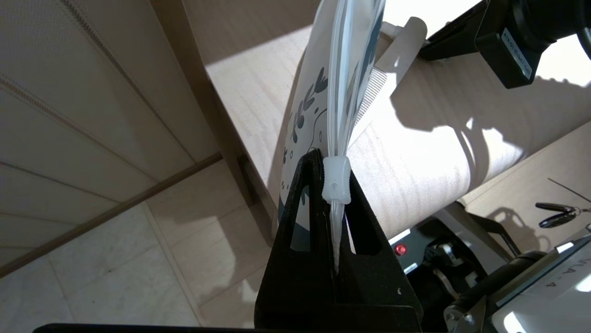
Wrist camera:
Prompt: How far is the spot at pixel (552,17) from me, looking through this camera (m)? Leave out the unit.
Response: 0.187

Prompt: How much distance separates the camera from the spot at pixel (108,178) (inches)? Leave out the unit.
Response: 29.4

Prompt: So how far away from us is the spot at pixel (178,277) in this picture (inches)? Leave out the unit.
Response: 37.2

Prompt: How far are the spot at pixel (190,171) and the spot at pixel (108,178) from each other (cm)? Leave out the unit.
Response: 27.5

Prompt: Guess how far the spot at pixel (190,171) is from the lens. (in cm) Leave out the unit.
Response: 99.4

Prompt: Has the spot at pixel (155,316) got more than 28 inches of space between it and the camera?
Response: Yes.

